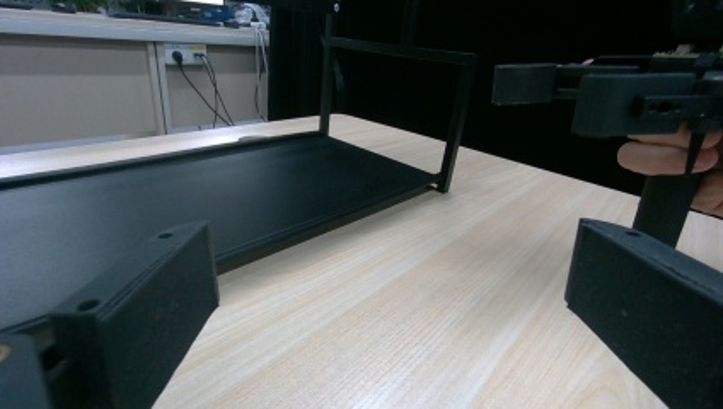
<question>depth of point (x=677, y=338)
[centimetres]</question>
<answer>7.4cm</answer>
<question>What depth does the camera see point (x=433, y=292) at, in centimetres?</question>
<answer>24.3cm</answer>
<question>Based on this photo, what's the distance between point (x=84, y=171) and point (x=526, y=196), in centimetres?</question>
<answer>44.7cm</answer>
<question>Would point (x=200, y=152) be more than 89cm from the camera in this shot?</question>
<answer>No</answer>
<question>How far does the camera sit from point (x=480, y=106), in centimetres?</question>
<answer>105.1cm</answer>
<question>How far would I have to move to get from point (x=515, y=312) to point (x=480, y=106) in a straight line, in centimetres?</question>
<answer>92.3cm</answer>
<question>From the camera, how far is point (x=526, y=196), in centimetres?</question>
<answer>41.6cm</answer>
